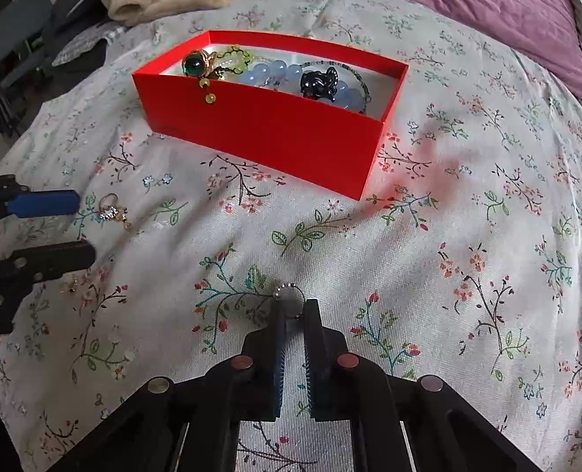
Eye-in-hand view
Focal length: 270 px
### Please verify whether the lens is less than 21 cm from the spot at pixel (x=358, y=293). Yes or no?
yes

### The spot at pixel (x=260, y=220) vs the spot at pixel (x=253, y=29): is the first one farther from the camera? Yes or no?
no

### the depth at the spot at pixel (x=68, y=280), in cm?
13.0 cm

### Can you tell how far the spot at pixel (x=239, y=299) is from the camera, in cm?
12.9 cm

### What depth does the camera see the spot at pixel (x=193, y=374) at, in cm?
10.6 cm

